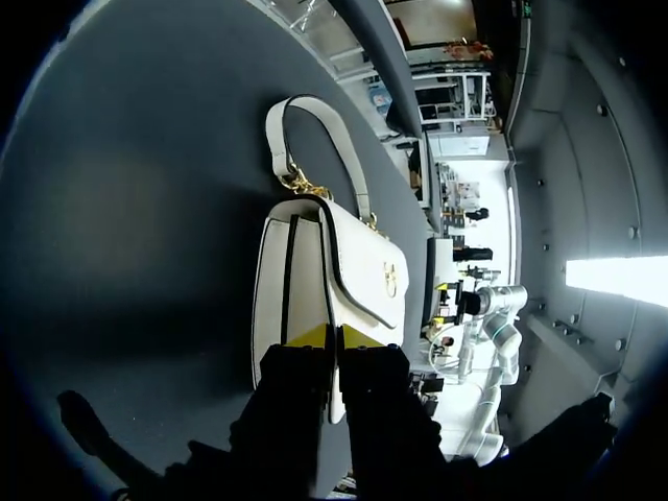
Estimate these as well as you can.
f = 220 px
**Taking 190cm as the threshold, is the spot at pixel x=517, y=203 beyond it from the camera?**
Yes.

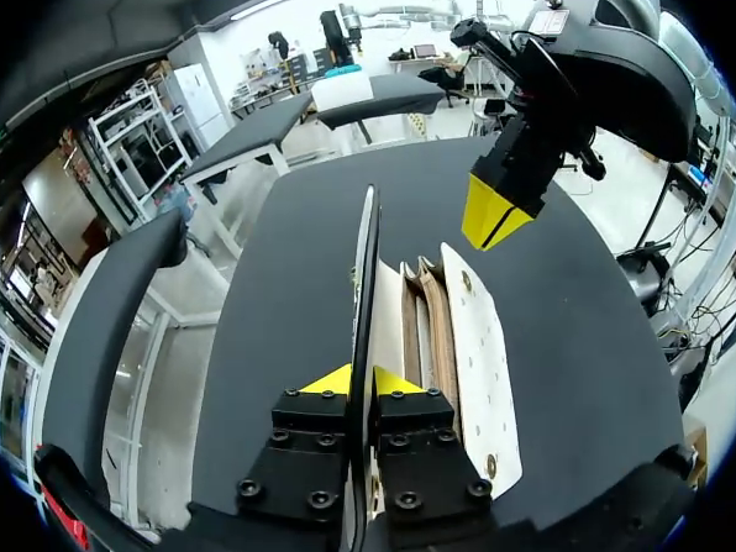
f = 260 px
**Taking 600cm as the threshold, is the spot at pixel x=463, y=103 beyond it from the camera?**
No.

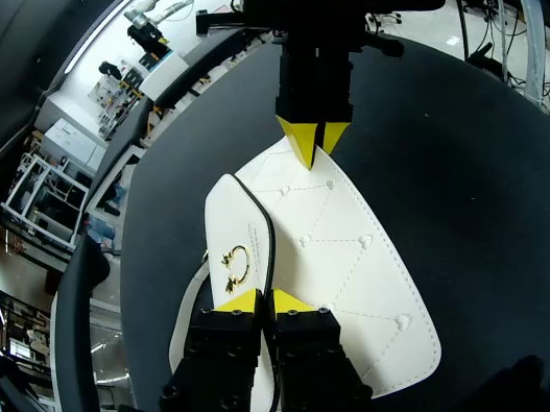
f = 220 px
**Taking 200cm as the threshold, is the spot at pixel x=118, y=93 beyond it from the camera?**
Yes.

